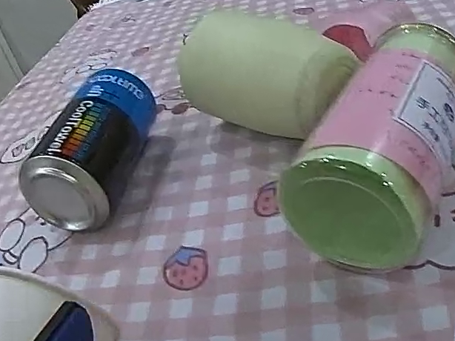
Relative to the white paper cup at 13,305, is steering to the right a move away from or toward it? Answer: away from
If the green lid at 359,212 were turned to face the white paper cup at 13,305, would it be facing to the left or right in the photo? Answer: left
